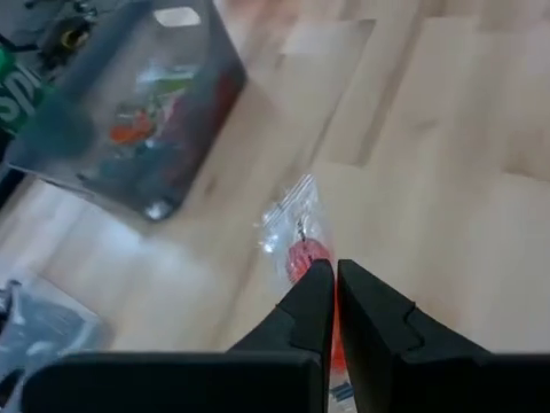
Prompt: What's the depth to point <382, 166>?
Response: approx. 26.2cm

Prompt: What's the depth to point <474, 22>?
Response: approx. 28.5cm

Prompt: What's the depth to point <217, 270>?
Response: approx. 28.1cm

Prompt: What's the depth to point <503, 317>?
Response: approx. 18.8cm

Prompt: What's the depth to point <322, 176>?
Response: approx. 28.0cm

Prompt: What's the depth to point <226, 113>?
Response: approx. 35.4cm

